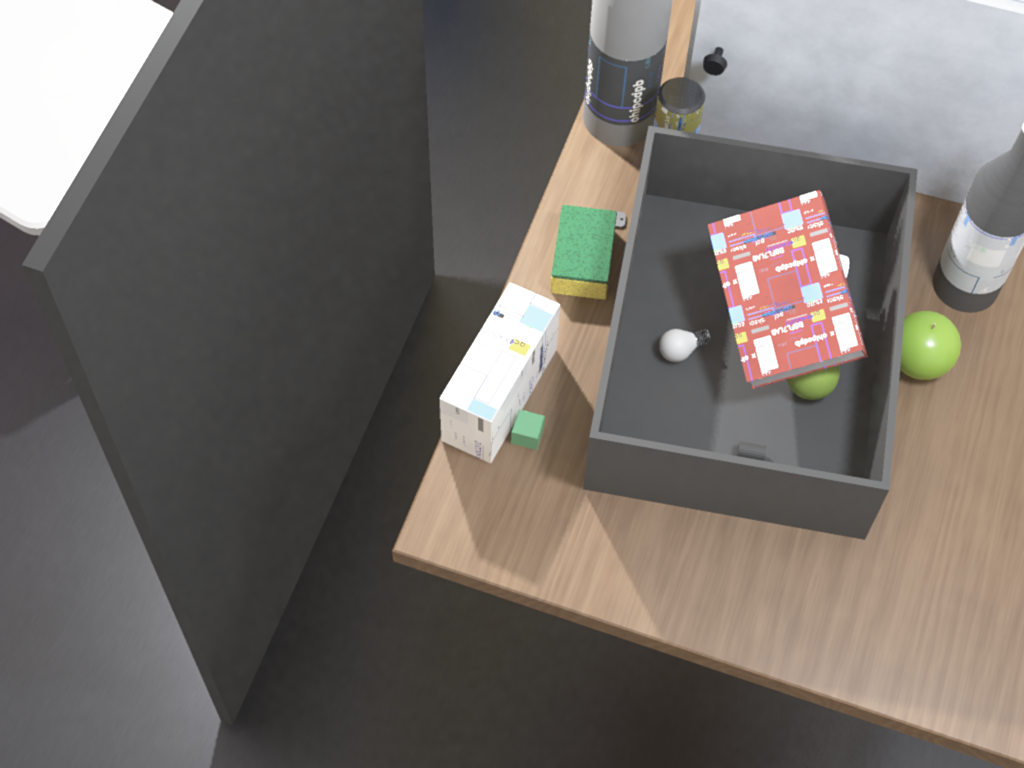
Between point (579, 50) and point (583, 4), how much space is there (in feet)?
0.38

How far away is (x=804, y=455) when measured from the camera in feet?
5.87

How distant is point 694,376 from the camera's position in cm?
183.4

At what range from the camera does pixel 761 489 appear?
5.543 feet

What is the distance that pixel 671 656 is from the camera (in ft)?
8.50

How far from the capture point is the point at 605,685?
256.6cm

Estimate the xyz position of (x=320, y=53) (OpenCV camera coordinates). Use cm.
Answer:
(-22.7, -39.1, 196.7)

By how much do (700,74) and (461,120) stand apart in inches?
49.04

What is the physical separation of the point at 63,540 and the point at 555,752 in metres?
0.86

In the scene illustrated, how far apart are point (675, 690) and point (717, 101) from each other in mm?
1020

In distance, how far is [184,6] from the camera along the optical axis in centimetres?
158.5

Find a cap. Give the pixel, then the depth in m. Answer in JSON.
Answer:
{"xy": [751, 451], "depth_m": 1.767}

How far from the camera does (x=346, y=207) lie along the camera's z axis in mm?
2268

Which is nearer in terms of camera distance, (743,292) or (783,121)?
(743,292)

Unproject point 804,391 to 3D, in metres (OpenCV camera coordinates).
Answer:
(0.314, 0.008, 1.787)

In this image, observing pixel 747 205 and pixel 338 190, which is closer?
pixel 747 205

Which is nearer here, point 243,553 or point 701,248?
point 701,248

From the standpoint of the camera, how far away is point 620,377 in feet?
6.01

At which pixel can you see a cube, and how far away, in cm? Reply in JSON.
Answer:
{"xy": [527, 429], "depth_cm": 176.9}
